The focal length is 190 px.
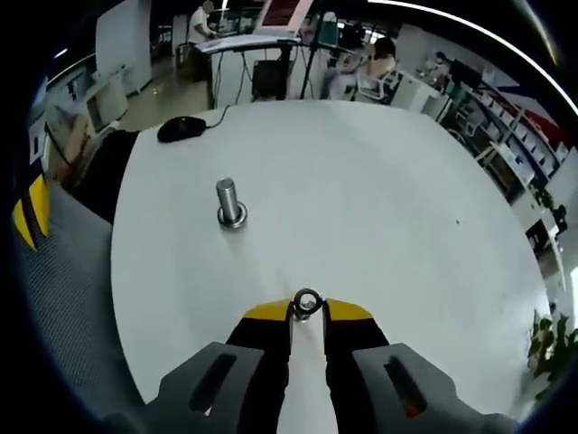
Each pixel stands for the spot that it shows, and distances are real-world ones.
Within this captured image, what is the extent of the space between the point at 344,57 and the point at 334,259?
309.5 centimetres

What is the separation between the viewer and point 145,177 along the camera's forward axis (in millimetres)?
242

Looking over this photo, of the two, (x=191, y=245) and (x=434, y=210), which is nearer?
(x=191, y=245)

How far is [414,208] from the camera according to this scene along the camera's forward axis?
294 millimetres

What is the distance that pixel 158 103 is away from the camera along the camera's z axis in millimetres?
1777

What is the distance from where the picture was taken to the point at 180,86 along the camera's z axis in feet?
6.18

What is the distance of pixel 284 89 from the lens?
66.9cm

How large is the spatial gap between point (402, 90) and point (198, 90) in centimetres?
333.6

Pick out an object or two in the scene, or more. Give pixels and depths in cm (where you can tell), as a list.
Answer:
- washer (306, 302)
- black mouse (181, 128): 29.1 cm
- thicker stud (228, 202): 18.4 cm

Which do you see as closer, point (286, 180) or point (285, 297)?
point (285, 297)

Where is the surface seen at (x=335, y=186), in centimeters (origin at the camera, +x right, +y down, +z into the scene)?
(5.0, -4.6, 28.9)

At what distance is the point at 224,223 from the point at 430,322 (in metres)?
0.29

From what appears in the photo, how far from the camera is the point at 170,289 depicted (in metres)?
0.16

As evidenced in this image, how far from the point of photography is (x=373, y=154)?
14.37 inches

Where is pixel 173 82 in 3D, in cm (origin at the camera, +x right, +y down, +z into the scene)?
(-187.1, -193.6, 176.5)

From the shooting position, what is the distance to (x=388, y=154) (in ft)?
1.24

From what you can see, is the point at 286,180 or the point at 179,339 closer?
the point at 179,339

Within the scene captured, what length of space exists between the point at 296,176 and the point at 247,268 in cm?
15.6
